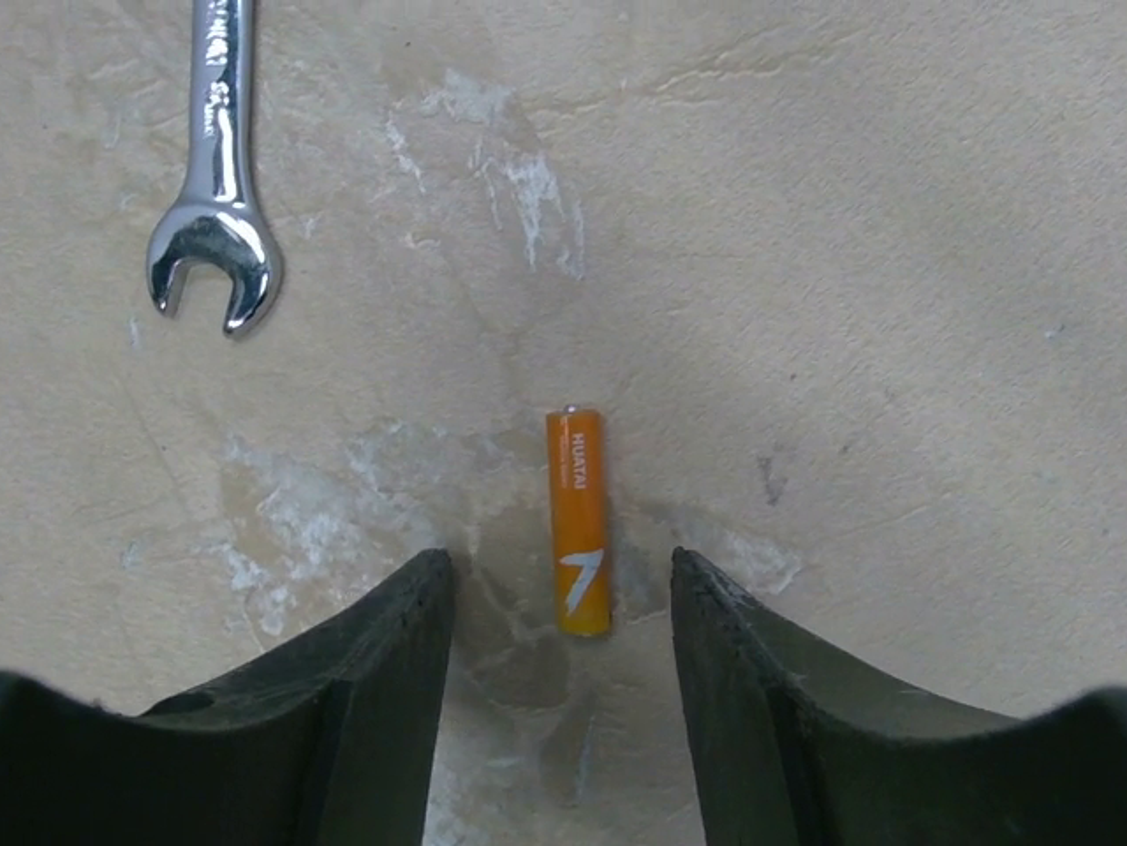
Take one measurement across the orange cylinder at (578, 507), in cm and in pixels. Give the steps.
Physical span ≈ 4.4 cm
Endpoints: (574, 406), (585, 634)
Span in pixels = sqrt((585 - 574)^2 + (634 - 406)^2) = 228 px
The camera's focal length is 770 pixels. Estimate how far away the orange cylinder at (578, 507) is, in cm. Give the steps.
Distance from the camera = focal length * physical span / span in pixels = 770 * 4.4 / 228 = 14.9 cm
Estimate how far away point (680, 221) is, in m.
0.147
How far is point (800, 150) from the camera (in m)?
0.146
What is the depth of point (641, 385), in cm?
15.0
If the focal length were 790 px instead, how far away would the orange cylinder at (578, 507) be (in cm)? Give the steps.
Distance from the camera = focal length * physical span / span in pixels = 790 * 4.4 / 228 = 15.2 cm
